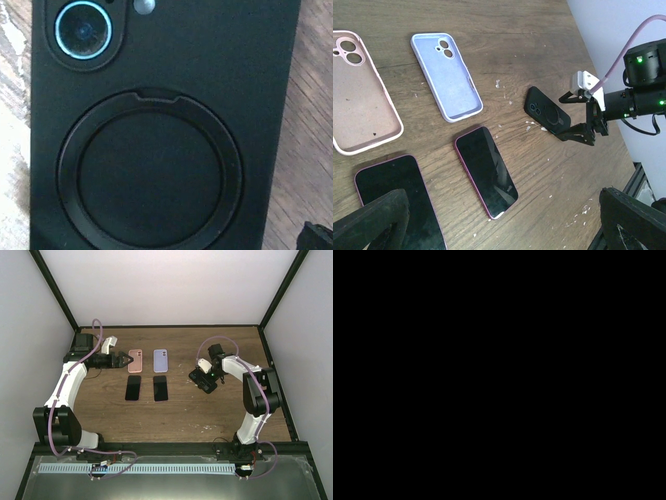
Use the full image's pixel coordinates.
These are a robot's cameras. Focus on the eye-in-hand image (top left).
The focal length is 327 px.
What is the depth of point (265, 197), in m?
0.099
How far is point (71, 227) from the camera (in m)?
0.103
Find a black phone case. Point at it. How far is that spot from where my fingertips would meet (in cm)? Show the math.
Where the fingertips would meet: at (145, 243), depth: about 9.5 cm
Black phone case: at (157, 135), depth: about 9.6 cm
Ahead = object depth - fingertip depth = 9.6 - 9.5 = 0.1 cm
Right of the fingertips: about 0.4 cm
Down from the fingertips: about -3.2 cm
Straight-line distance = sqrt(ahead^2 + right^2 + down^2) = sqrt(0.1^2 + 0.4^2 + (-3.2)^2) = 3.2 cm
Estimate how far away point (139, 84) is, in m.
0.094
